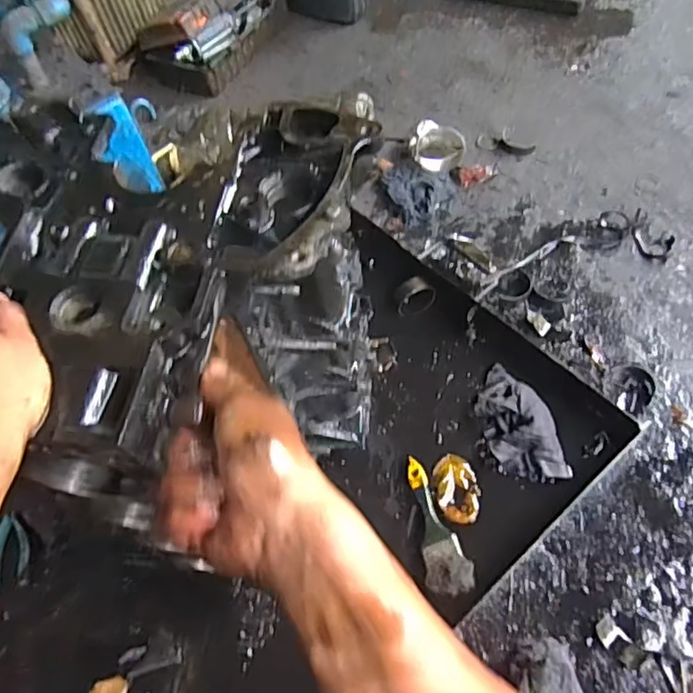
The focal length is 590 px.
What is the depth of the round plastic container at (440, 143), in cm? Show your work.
Edge pixels: (408, 146), (466, 146)
Actual size ≈ 11.4 cm
Size in pixels = 466 - 408 = 58 px
Distance from the camera = focal length · actual size / size in pixels = 590 · 11.4 / 58 = 116.0 cm
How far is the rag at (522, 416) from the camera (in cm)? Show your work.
Edge pixels: (495, 363), (537, 482)
Actual size ≈ 17.3 cm
Size in pixels = √((537 - 495)² + (482 - 363)²) = 126 px
Distance from the camera = focal length · actual size / size in pixels = 590 · 17.3 / 126 = 81.0 cm
